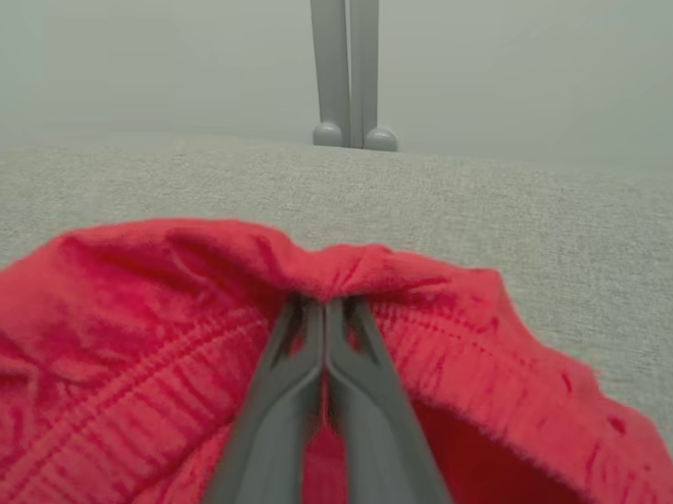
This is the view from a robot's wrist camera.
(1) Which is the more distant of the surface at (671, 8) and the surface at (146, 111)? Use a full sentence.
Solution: When the surface at (671, 8) and the surface at (146, 111) are compared by camera distance, the farther is the surface at (146, 111).
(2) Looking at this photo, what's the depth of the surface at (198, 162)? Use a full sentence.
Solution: The distance between the lens and the surface at (198, 162) is 12.4 inches.
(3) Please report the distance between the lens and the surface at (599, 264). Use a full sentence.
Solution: The distance from the camera to the surface at (599, 264) is 8.9 inches.
